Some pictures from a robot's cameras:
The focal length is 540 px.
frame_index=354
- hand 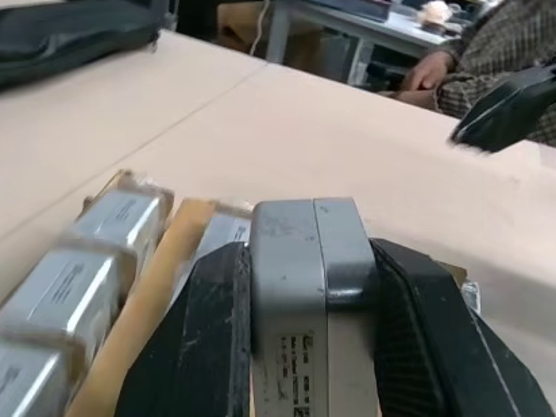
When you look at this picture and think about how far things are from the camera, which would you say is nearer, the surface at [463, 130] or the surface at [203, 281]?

surface at [203, 281]

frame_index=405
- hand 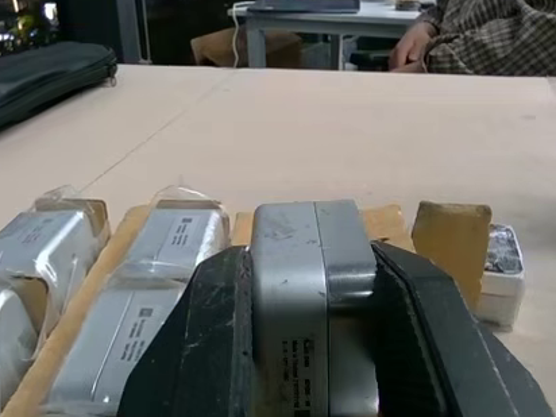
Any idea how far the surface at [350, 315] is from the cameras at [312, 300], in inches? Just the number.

0.3

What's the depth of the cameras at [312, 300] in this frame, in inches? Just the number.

3.4

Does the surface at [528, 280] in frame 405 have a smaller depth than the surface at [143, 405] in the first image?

No

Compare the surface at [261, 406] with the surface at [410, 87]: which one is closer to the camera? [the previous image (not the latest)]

surface at [261, 406]

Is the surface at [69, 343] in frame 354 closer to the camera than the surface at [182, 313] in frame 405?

No

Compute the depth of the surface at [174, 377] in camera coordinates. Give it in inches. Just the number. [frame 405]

2.5

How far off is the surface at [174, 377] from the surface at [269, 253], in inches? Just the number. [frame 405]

1.4

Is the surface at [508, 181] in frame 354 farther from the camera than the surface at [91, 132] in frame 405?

Yes

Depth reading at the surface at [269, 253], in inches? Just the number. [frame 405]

3.7

